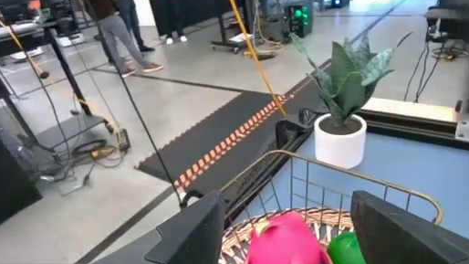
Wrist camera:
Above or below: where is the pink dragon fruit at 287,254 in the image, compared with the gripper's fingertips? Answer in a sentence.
In the image, the pink dragon fruit at 287,254 is below the gripper's fingertips.
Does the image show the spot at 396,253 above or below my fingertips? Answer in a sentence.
The spot at 396,253 appears below the fingertips in the image.
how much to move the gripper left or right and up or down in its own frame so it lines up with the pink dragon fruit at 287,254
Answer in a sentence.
Aligning the claw with the pink dragon fruit at 287,254 in the gripper frame takes 0.018 meters to the right and 0.147 meters down.
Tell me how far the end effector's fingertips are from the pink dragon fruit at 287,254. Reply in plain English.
Straight-line range from the fingertips to the pink dragon fruit at 287,254: 0.218 meters.
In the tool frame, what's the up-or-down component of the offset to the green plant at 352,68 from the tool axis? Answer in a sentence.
In the end effector's frame, the green plant at 352,68's up/down displacement from the approach line is 0.028 meters up.
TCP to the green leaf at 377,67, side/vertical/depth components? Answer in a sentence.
Measured from the fingertips in the gripper frame, the green leaf at 377,67 lies 0.176 meters to the right, 0.029 meters up and 0.397 meters forward.
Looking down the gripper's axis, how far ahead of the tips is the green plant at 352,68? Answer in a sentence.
The forward offset of the green plant at 352,68 from the gripper's fingertips along the gripper's pointing direction is 0.384 meters.
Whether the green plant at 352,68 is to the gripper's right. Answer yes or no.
yes
